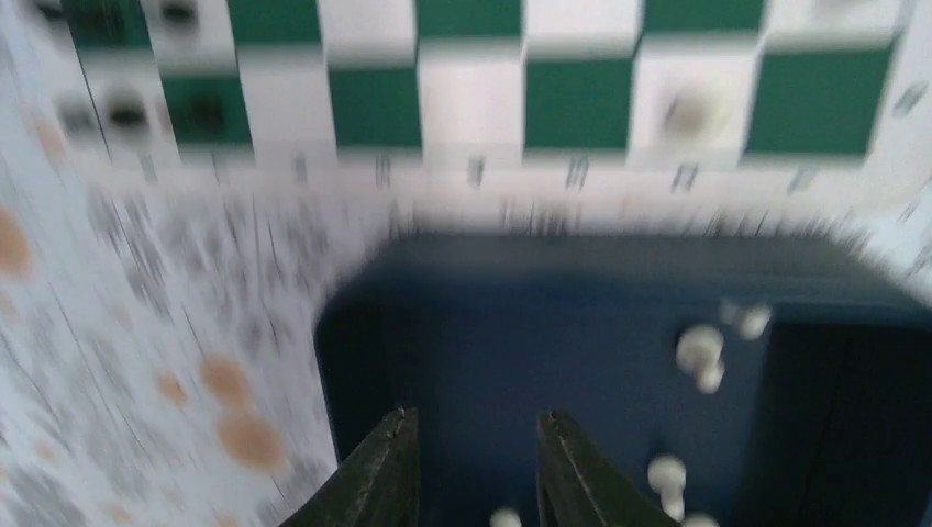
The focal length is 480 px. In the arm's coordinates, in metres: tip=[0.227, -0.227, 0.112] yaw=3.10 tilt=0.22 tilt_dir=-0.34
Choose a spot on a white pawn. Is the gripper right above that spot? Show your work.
White pawn: at (700, 345)
Spot straight below the gripper: (529, 255)
Offset right in the image ~ 0.067 m
Offset up in the image ~ -0.033 m
Image right, in the arm's axes = (cos(yaw), sin(yaw)) = (cos(3.10), sin(3.10)) = (-0.999, 0.042)
Image up, in the arm's axes = (-sin(yaw), cos(yaw)) = (-0.042, -0.999)
Move = offset right * image right + offset up * image up = 0.067 * (-0.999, 0.042) + (-0.033) * (-0.042, -0.999) = (-0.066, 0.036) m
Goal = tip + move = (0.227, -0.227) + (-0.066, 0.036) = (0.161, -0.191) m
Length of the move = sqrt((-0.066)**2 + 0.036**2) = 0.075 m
Lined up (within 0.02 m)? 0.075 >= 0.02, so no
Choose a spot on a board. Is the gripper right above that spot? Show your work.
Board: at (723, 101)
Spot straight below the gripper: (529, 255)
Offset right in the image ~ 0.062 m
Offset up in the image ~ 0.058 m
Image right, in the arm's axes = (cos(yaw), sin(yaw)) = (cos(3.10), sin(3.10)) = (-0.999, 0.042)
Image up, in the arm's axes = (-sin(yaw), cos(yaw)) = (-0.042, -0.999)
Move = offset right * image right + offset up * image up = 0.062 * (-0.999, 0.042) + 0.058 * (-0.042, -0.999) = (-0.064, -0.055) m
Goal = tip + move = (0.227, -0.227) + (-0.064, -0.055) = (0.163, -0.282) m
Length of the move = sqrt((-0.064)**2 + (-0.055)**2) = 0.084 m
Lined up (within 0.02 m)? 0.084 >= 0.02, so no
